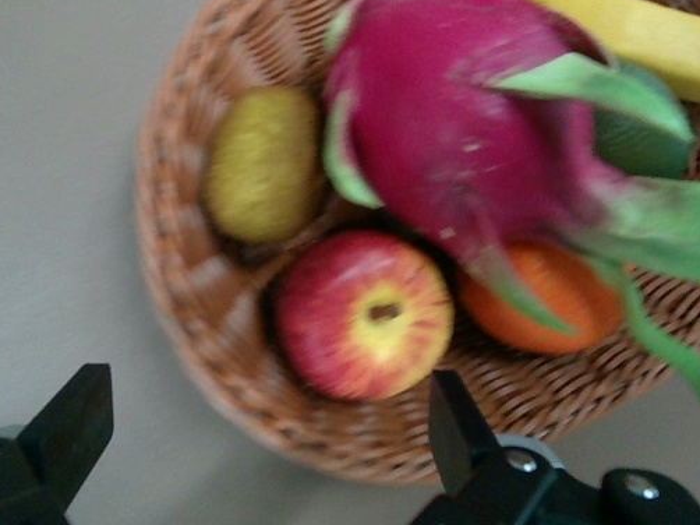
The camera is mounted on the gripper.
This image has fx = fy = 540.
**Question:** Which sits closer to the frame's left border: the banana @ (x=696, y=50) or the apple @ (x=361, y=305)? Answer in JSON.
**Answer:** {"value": "the apple"}

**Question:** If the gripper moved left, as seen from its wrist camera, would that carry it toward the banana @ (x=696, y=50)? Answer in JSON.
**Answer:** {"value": "no"}

